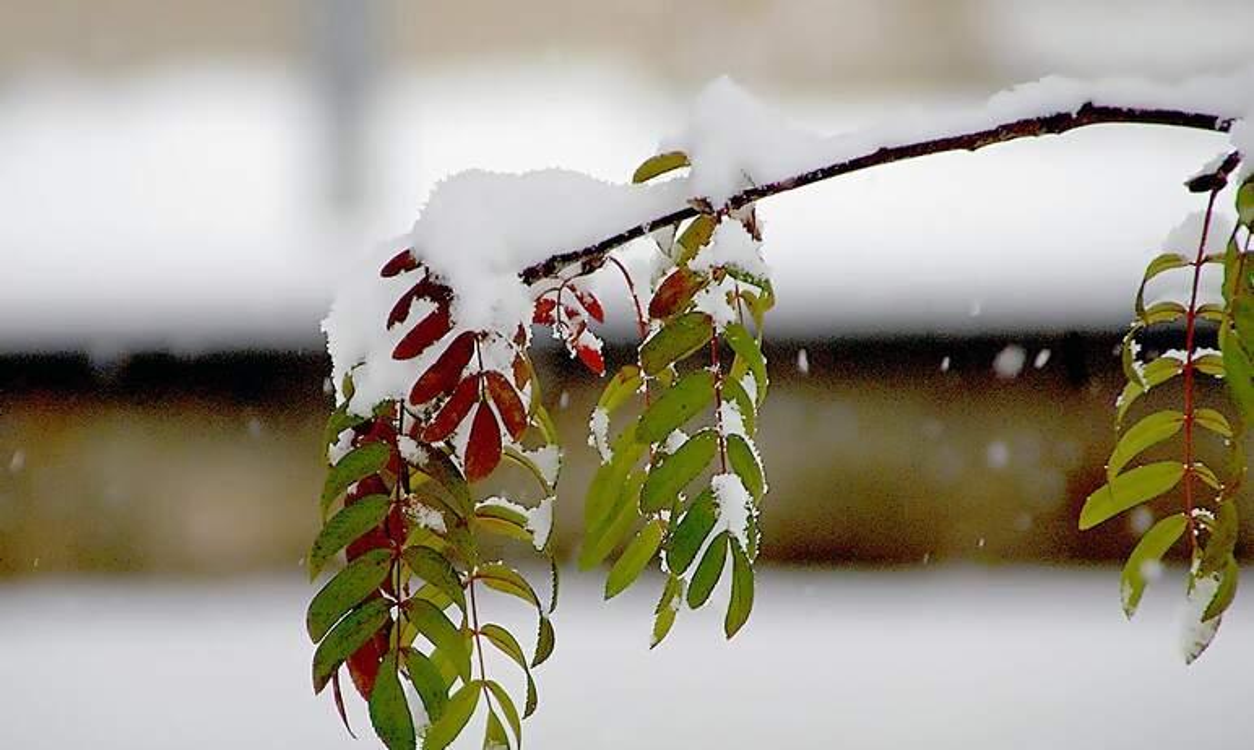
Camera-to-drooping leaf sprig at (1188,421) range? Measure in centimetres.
That's 72.1 cm.

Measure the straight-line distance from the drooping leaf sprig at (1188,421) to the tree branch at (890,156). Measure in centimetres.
It comes to 14.1 cm.

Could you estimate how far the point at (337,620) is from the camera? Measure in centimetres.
That's 71.6 cm.

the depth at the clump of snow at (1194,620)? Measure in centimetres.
It's 73.8 cm away.

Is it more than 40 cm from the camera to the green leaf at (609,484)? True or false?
true

